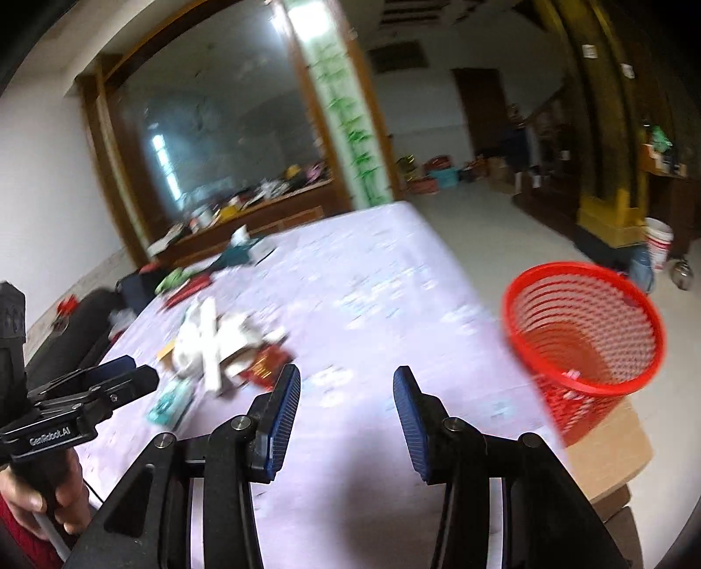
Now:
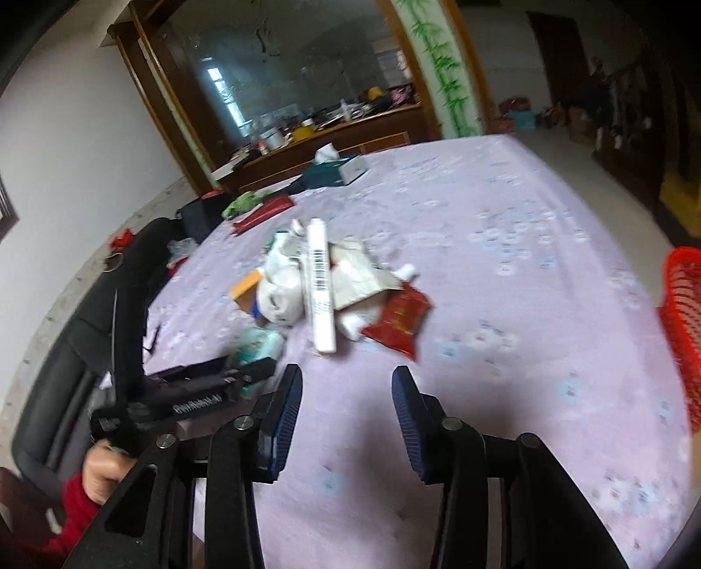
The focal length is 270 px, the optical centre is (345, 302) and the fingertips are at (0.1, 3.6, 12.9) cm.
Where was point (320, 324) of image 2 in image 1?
[209, 373]
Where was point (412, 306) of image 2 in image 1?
[273, 358]
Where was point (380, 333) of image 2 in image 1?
[248, 376]
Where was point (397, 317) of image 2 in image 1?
[261, 366]
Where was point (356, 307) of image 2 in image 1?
[236, 360]
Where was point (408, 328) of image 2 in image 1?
[268, 373]
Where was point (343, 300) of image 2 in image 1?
[224, 356]
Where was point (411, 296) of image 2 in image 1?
[273, 350]
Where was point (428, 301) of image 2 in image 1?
[289, 353]
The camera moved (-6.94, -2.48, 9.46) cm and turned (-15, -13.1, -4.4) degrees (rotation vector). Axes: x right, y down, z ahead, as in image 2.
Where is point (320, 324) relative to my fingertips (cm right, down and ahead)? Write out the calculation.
Match in image 1: (209, 373)
Lens distortion: too large to triangulate
Depth by eye ≈ 21.4 cm
Right of the camera = (x − centre x) × depth ÷ focal length = (320 − 345) × 21.4 ÷ 270 = -2.0 cm
Down from the camera = (y − centre y) × depth ÷ focal length = (324 − 302) × 21.4 ÷ 270 = 1.7 cm
Offset = (right, down, depth) − fingertips = (-2.0, 1.7, 21.4) − (0.1, 3.6, 12.9) = (-2.1, -1.9, 8.5) cm
Is that point where the fingertips would close? no
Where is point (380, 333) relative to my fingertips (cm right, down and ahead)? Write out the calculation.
Match in image 1: (248, 376)
Lens distortion: too large to triangulate
Depth by eye ≈ 20.6 cm
Right of the camera = (x − centre x) × depth ÷ focal length = (380 − 345) × 20.6 ÷ 270 = 2.7 cm
Down from the camera = (y − centre y) × depth ÷ focal length = (333 − 302) × 20.6 ÷ 270 = 2.4 cm
Offset = (right, down, depth) − fingertips = (2.7, 2.4, 20.6) − (0.1, 3.6, 12.9) = (2.6, -1.2, 7.7) cm
Is that point where the fingertips would close? no
